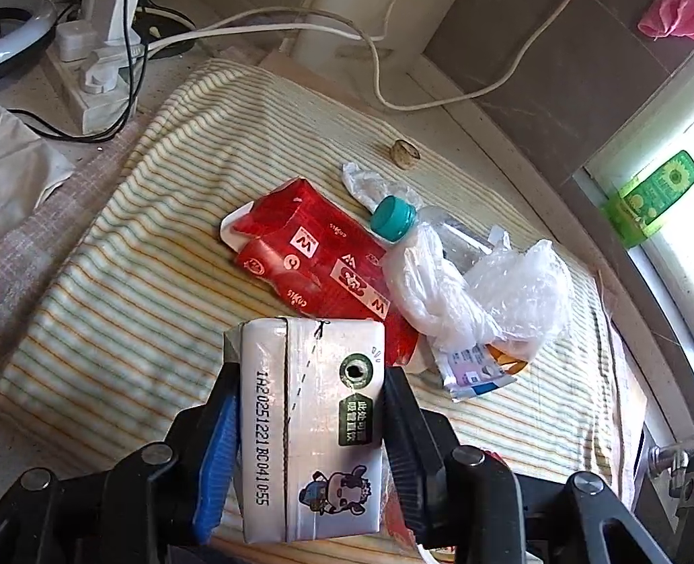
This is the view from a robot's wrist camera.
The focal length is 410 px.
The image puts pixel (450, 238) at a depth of 30 cm.
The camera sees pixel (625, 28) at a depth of 40 cm.
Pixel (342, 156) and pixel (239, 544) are 35 cm apart.
